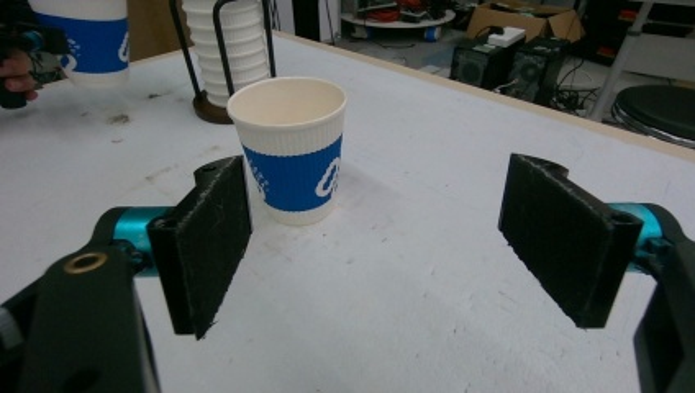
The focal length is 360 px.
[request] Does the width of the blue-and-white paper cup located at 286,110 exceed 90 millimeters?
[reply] Nope.
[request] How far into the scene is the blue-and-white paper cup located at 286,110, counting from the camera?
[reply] 271 millimeters.
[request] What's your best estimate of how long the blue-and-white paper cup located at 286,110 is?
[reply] 109 millimeters.
